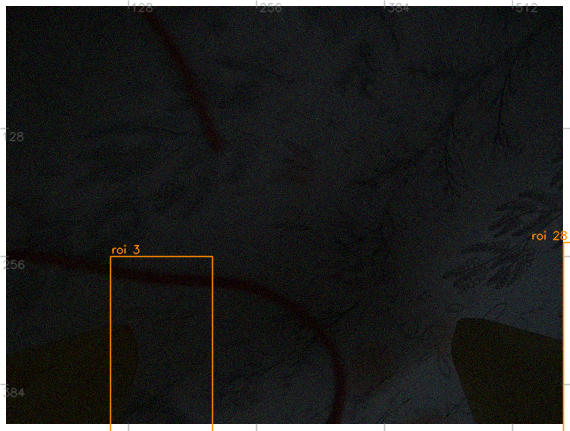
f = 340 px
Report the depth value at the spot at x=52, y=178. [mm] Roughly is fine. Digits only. 97
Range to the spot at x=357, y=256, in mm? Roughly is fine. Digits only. 109
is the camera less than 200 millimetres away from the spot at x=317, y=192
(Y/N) Y.
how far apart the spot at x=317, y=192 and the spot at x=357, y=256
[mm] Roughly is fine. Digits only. 24
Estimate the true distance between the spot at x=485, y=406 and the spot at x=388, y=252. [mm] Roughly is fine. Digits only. 47
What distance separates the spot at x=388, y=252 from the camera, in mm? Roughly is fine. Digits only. 110
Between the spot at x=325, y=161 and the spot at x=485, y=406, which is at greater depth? spot at x=325, y=161
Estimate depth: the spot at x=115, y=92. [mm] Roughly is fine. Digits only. 97
